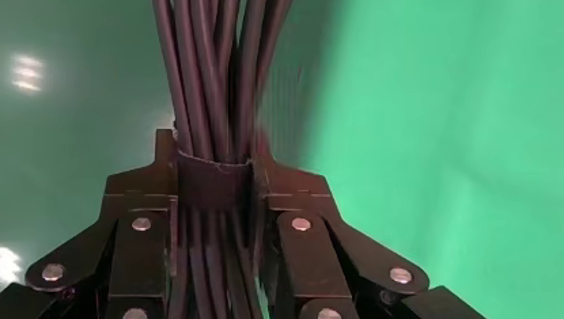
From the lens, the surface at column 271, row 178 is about fifteen centimetres away.
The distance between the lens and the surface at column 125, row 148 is fifty-seven centimetres.
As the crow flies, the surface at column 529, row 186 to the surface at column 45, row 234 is fifty centimetres.
